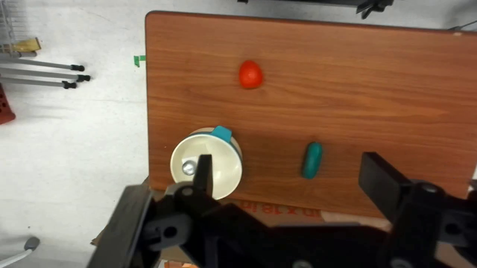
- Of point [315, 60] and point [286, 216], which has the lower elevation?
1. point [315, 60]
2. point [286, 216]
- 1
